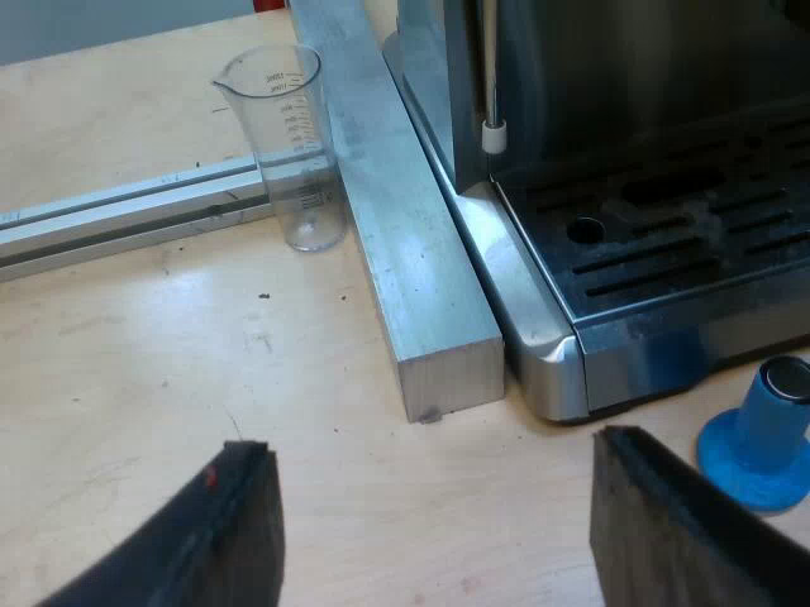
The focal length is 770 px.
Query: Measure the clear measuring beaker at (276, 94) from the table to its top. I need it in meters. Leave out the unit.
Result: 0.114
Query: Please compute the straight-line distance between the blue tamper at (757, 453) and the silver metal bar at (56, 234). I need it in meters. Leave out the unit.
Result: 0.414
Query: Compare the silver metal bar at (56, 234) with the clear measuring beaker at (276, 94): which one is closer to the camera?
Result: clear measuring beaker
